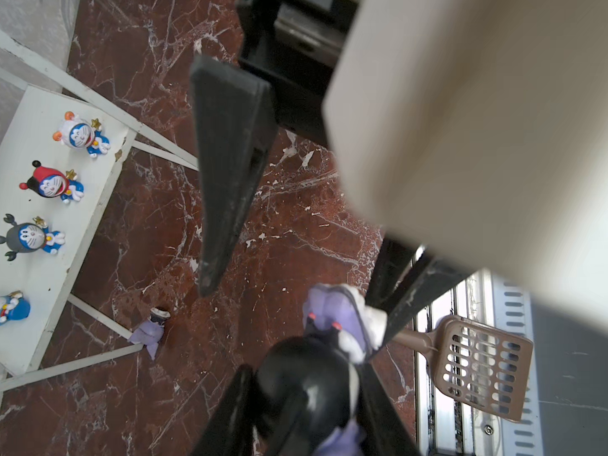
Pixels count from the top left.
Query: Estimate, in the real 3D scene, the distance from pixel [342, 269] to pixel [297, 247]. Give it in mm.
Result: 73mm
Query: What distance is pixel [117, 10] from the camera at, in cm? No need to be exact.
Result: 60cm
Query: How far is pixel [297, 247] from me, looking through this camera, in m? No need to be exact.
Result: 0.42m
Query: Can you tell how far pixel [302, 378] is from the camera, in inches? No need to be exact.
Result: 3in
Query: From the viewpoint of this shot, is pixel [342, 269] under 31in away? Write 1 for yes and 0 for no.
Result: 1
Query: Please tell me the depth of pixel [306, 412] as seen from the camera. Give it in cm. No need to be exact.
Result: 7cm
